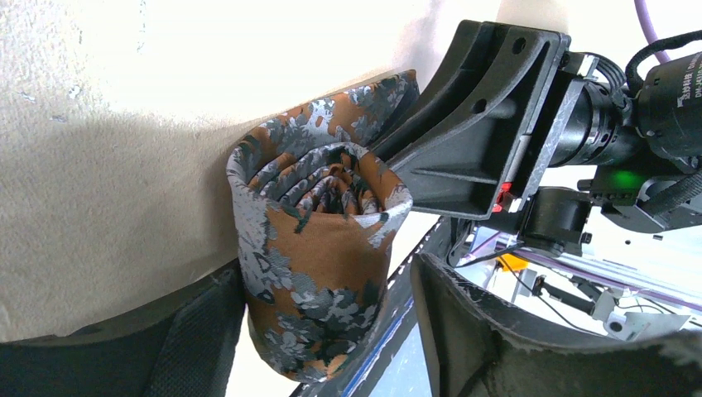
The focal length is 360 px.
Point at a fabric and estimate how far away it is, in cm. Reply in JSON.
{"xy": [323, 202], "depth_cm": 14.6}
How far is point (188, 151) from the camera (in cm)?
12.7
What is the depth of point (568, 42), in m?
0.166
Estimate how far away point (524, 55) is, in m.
0.164
